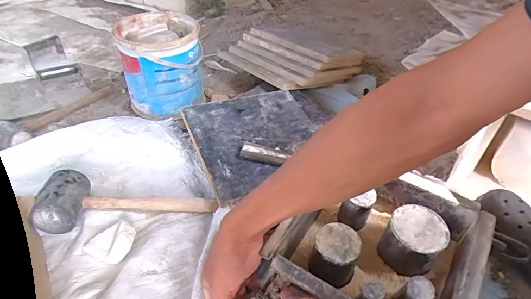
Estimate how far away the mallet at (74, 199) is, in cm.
57.0
